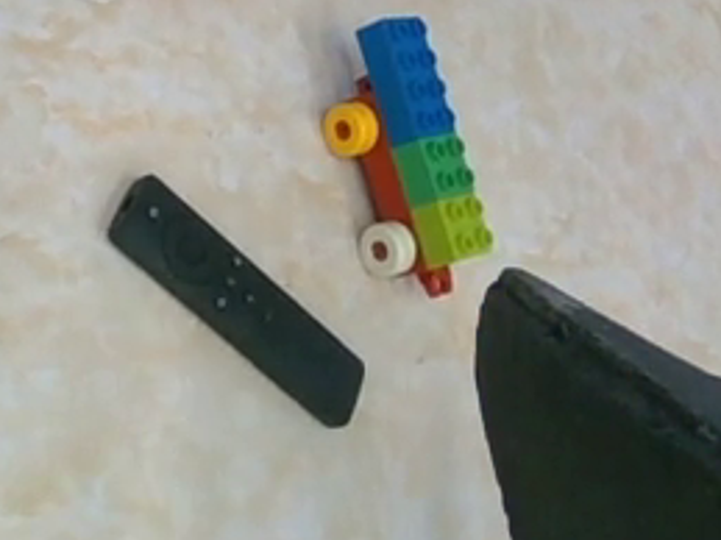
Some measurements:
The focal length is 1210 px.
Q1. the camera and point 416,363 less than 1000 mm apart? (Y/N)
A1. Y

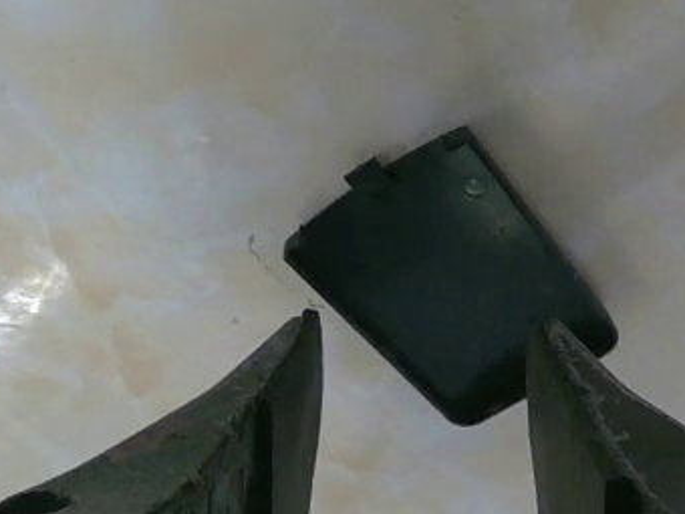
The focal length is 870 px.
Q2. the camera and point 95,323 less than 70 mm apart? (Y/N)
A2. N

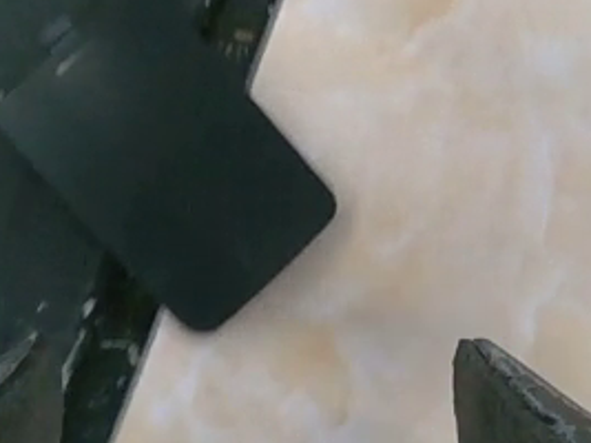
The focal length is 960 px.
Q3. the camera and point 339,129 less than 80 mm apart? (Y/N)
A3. N

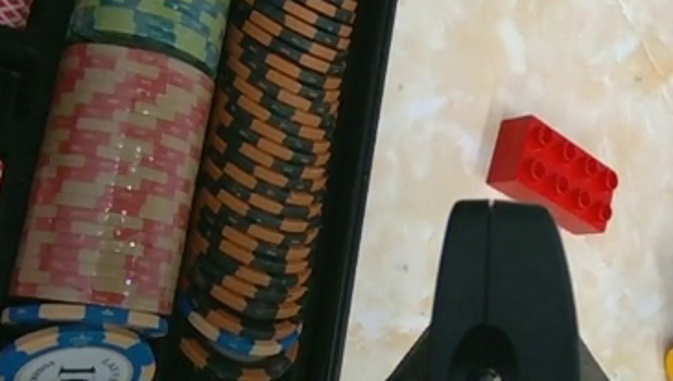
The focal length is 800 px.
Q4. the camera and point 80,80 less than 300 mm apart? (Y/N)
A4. Y

